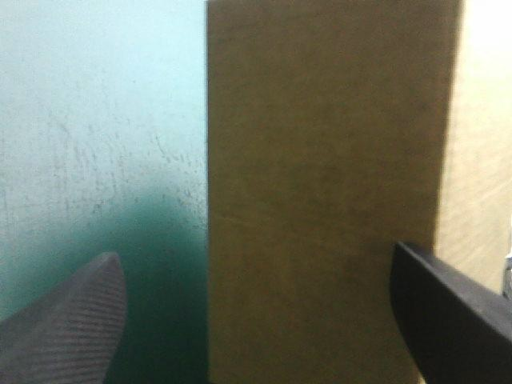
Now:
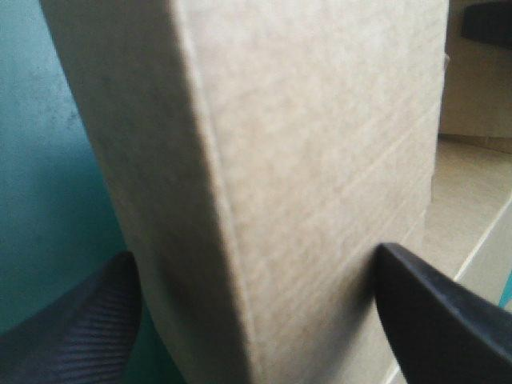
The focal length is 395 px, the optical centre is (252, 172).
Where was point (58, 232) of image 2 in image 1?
out of view
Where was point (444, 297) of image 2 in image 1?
on the gripper
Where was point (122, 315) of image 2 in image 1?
on the gripper
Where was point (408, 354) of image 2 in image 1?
on the gripper
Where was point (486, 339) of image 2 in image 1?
on the gripper
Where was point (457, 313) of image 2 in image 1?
on the gripper
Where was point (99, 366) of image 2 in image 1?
on the gripper
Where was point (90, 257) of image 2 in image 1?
out of view
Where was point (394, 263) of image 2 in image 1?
on the gripper
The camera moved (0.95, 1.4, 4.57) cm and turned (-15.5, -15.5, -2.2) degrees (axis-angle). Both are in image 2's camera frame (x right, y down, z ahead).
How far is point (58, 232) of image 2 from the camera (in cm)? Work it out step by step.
In image 1: out of view, so can't triangulate
Depth ~ 27.9 cm
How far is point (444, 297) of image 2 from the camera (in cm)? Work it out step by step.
In image 1: it moves with the camera, so can't triangulate
Depth ~ 8.5 cm
